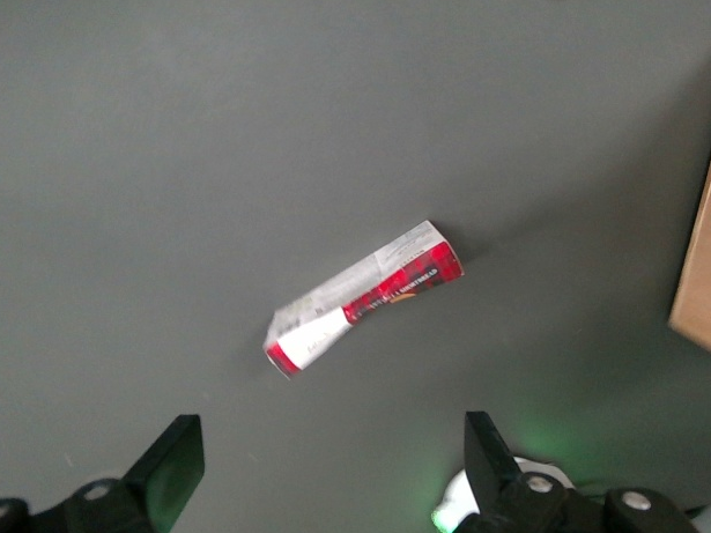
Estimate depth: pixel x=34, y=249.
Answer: 50.5 cm
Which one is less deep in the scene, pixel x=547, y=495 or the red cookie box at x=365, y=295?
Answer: Pixel x=547, y=495
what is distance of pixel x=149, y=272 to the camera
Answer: 52.0 cm
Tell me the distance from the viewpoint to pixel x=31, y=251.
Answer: 50.6 cm
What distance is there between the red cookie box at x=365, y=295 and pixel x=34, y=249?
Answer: 38.1 cm
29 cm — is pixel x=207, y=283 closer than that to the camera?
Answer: No
